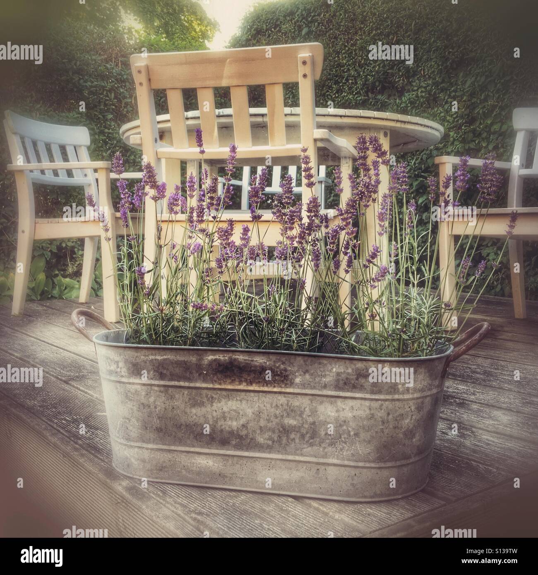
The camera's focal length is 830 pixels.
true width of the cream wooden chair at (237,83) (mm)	662
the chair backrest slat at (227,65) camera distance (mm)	2117
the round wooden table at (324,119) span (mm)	1064
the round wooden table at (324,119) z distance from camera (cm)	263.3
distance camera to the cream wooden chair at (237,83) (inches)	84.1
